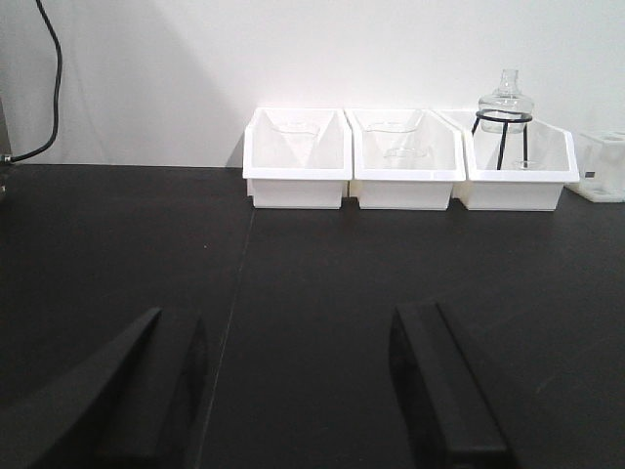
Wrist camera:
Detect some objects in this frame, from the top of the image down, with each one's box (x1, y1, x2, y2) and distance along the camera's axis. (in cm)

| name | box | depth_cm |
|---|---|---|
| white plastic bin | [243, 107, 353, 209] | 82.2 |
| black metal stand | [472, 108, 532, 170] | 70.4 |
| white plastic bin | [346, 109, 465, 210] | 80.1 |
| white plastic bin | [436, 109, 579, 211] | 69.1 |
| clear plastic container | [273, 122, 320, 168] | 82.0 |
| white plastic bin | [567, 131, 625, 202] | 78.4 |

